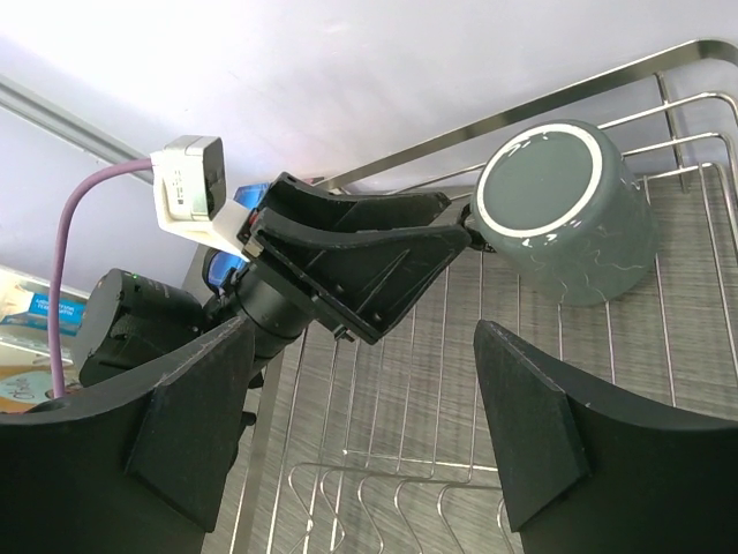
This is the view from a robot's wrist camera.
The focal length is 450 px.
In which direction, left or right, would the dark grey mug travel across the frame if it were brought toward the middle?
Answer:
left
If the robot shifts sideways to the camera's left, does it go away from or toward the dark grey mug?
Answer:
away from
